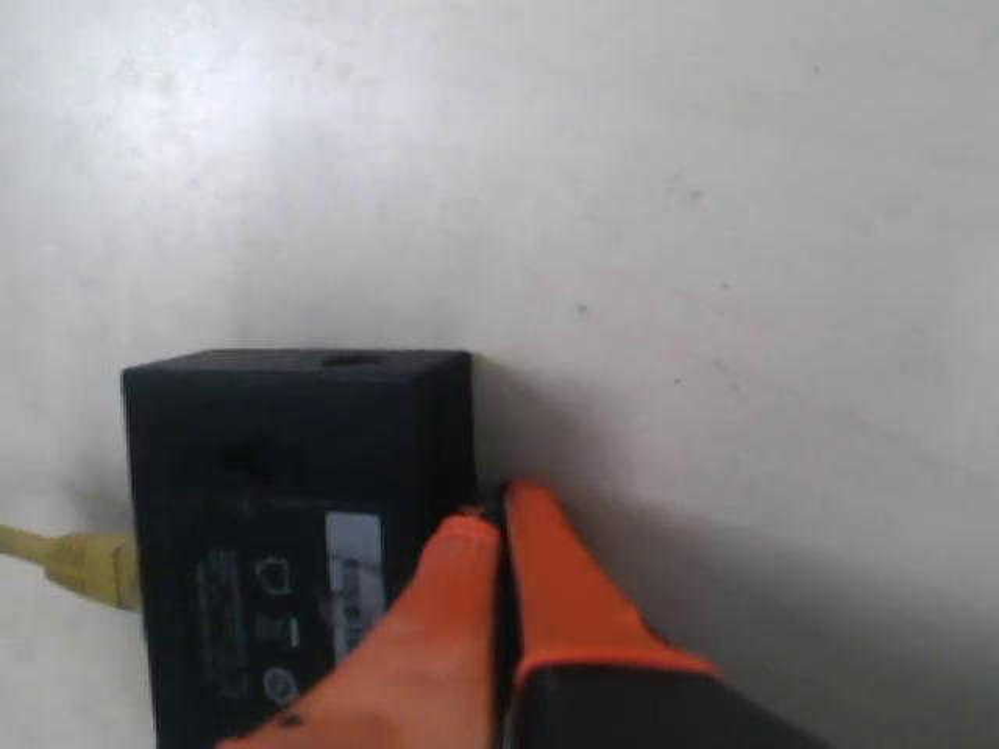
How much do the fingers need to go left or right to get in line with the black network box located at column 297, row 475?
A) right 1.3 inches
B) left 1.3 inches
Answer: B) left 1.3 inches
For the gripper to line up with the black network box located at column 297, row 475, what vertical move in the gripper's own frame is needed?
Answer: Up 0.5 inches.
